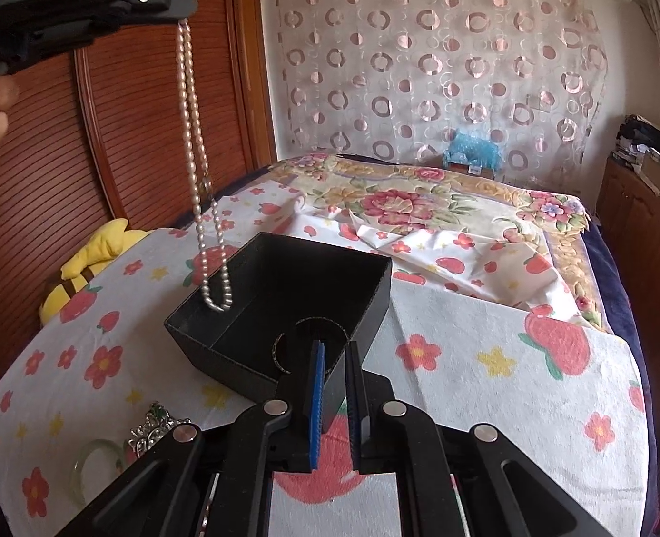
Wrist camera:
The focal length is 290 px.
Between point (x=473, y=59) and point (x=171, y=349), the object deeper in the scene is point (x=473, y=59).
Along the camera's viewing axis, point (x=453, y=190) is 108.5 cm out.
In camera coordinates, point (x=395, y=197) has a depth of 107.8 cm.
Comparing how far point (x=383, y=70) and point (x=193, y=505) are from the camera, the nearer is point (x=193, y=505).
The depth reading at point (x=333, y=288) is 25.5 cm.
